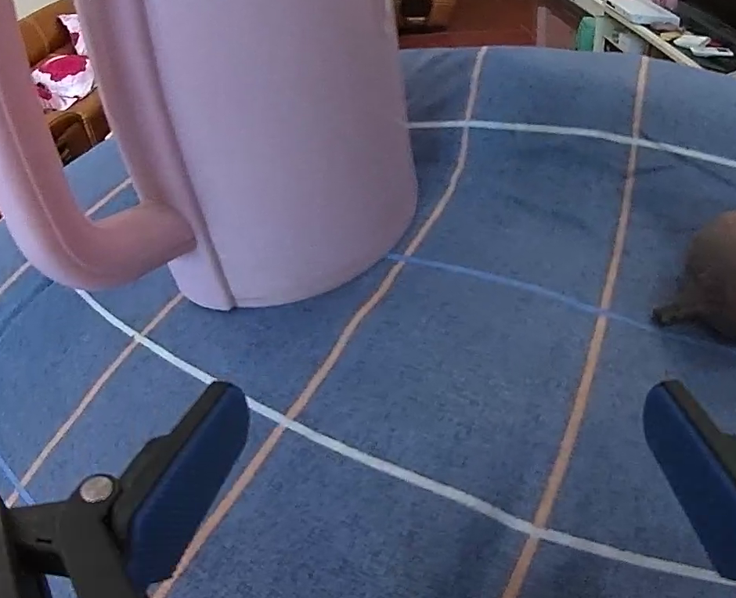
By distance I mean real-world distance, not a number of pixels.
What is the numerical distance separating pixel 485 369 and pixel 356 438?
0.051 meters

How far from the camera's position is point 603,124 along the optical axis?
199 millimetres

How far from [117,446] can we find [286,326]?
0.087 m

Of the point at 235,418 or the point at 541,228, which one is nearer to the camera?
the point at 235,418

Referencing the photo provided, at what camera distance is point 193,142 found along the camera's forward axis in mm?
151

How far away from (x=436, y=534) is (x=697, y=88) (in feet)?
0.750

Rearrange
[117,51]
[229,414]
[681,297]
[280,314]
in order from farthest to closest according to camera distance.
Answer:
[280,314], [681,297], [117,51], [229,414]

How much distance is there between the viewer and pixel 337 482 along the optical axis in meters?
0.144

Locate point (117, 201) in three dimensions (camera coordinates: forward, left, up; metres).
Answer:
(0.243, 0.145, 0.051)

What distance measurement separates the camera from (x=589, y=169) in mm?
204

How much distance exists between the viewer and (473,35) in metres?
2.691

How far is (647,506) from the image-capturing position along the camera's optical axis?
4.67 inches

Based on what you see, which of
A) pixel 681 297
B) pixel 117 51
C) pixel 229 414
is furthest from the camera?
pixel 681 297

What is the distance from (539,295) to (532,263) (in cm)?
1.9

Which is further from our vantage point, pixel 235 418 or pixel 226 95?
pixel 226 95

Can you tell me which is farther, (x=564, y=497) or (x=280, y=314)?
(x=280, y=314)

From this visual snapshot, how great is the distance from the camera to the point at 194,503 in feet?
0.276

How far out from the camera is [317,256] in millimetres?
196

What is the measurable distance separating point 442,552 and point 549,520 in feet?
0.106

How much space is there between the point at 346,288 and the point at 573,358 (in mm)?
98

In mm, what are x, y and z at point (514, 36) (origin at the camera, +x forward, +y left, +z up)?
(2627, -894, 1673)

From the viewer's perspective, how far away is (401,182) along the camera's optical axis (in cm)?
21.7

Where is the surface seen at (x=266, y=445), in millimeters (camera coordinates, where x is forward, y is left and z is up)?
(157, 36, -50)
